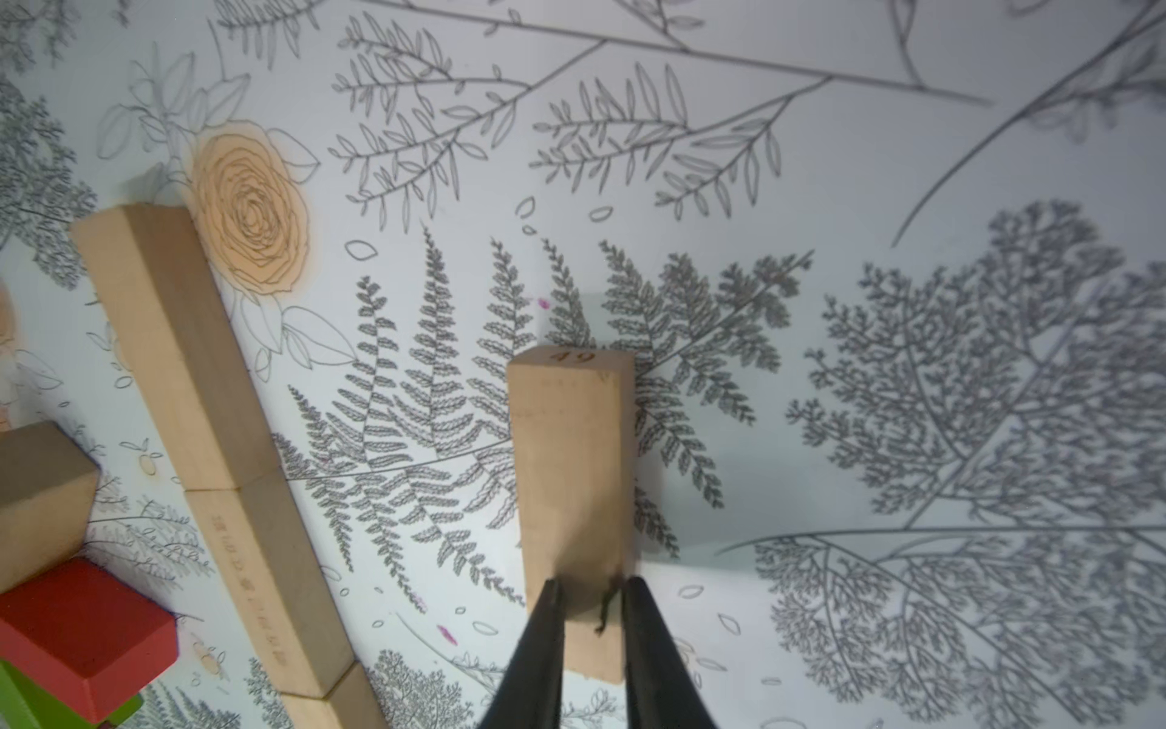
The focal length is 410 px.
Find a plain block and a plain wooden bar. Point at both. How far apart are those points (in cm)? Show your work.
Plain block: at (249, 520), depth ≈ 12.3 cm
Plain wooden bar: at (572, 401), depth ≈ 8.3 cm
Offset in the image plane ≈ 10.6 cm
Depth offset = 12.3 - 8.3 = 4.0 cm
Distance = √(offset in the image plane² + depth offset²) = √(10.6² + 4.0²) = 11.3 cm
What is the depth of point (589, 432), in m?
0.08
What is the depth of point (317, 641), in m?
0.14
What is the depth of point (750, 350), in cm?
8.6
